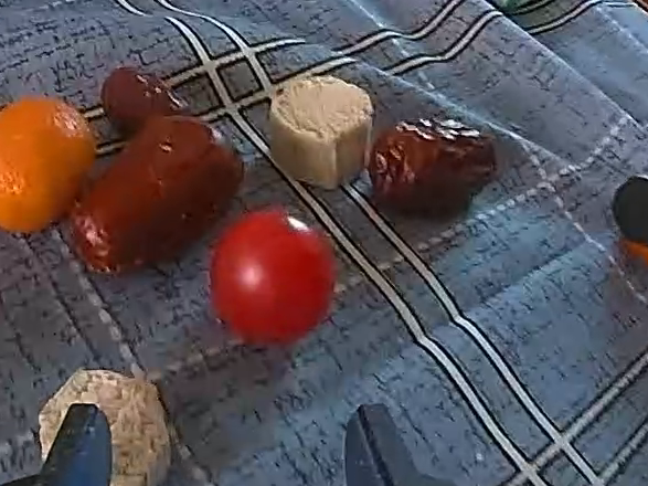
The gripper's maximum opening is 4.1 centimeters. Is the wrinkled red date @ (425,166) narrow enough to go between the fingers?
yes

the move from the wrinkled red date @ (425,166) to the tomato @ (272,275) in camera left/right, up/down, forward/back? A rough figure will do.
left 5 centimeters; down 3 centimeters; back 4 centimeters

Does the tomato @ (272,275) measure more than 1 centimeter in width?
yes

